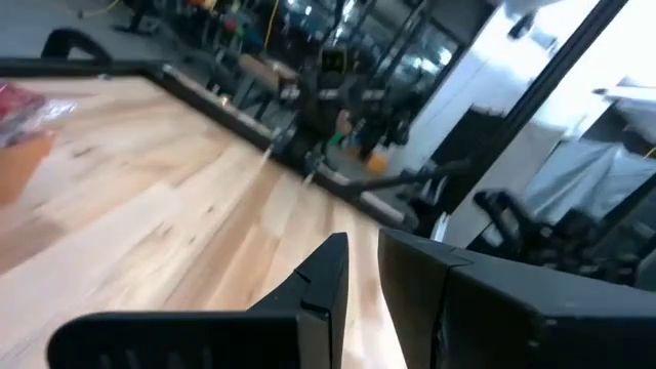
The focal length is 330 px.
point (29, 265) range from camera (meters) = 0.25
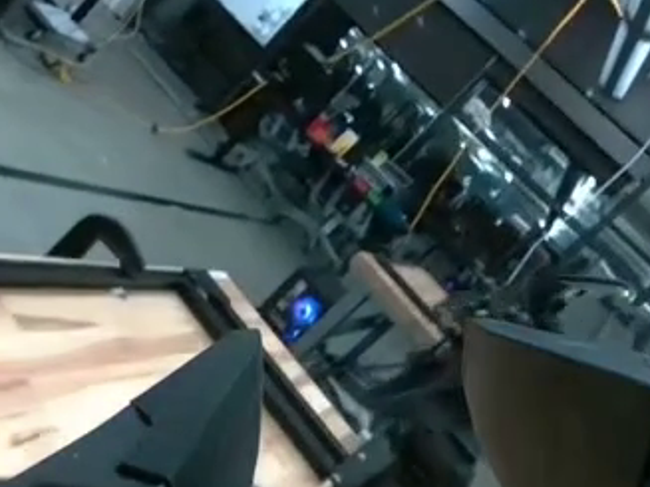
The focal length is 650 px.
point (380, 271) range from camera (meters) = 2.25
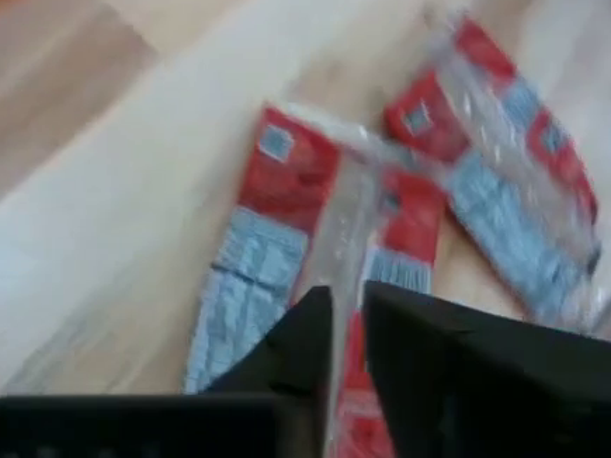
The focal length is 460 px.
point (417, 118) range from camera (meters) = 0.25
